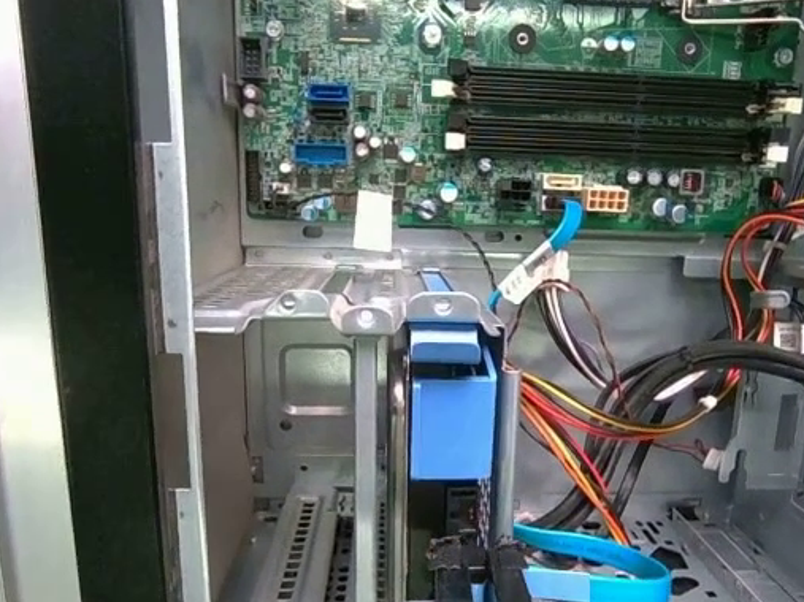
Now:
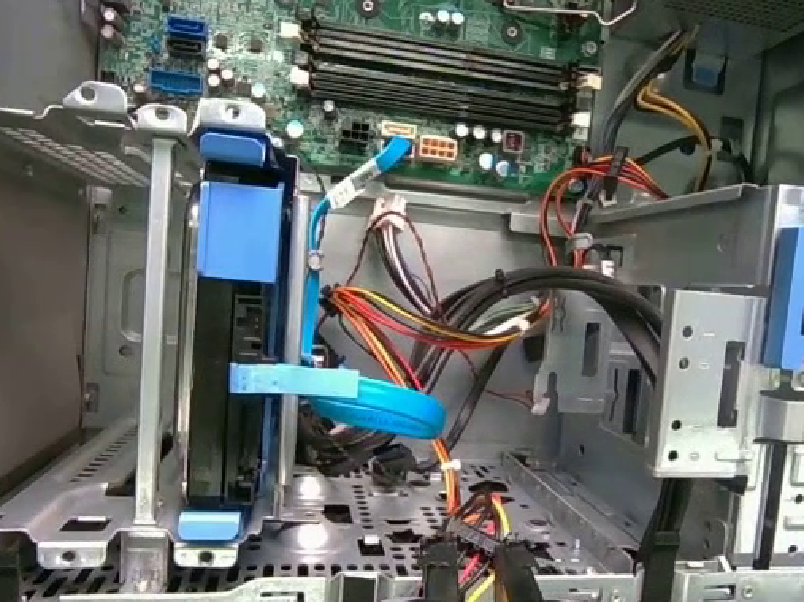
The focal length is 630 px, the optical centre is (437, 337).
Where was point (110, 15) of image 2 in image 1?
[251, 92]
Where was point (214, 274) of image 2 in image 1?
[428, 477]
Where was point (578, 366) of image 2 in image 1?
[770, 441]
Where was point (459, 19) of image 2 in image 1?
[629, 45]
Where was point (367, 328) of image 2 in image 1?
[543, 422]
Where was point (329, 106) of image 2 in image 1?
[485, 165]
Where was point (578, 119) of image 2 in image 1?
[772, 153]
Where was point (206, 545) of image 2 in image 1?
out of view
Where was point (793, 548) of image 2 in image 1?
out of view
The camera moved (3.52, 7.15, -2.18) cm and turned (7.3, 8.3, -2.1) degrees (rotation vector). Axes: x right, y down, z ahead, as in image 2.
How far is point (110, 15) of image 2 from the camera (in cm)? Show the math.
Match in image 1: (251, 92)
Lens distortion: small
With the camera's turn undone = (251, 92) rotated by (-7.3, -8.3, 2.1) degrees = (165, 162)
Disparity in y = 162 - 15 = 147 px
Pixels from centre = 162 - 337 = -175 px
Depth = (focal length × move down - pixels from centre × move ahead) / disparity = (630 × 7.15 - (-175) × (-2.18)) / 147 = (4504.5 - 381.5) / 147 = 4123 / 147 = 28.0 cm
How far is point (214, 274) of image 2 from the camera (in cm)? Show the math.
Match in image 1: (428, 477)
Lens distortion: small
With the camera's turn undone = (428, 477) rotated by (-7.3, -8.3, 2.1) degrees = (327, 565)
Disparity in y = 565 - 274 = 291 px
Pixels from centre = 565 - 337 = 228 px
Depth = (focal length × move down - pixels from centre × move ahead) / disparity = (630 × 7.15 - 228 × (-2.18)) / 291 = (4504.5 - (-497.04)) / 291 = 5001.54 / 291 = 17.2 cm
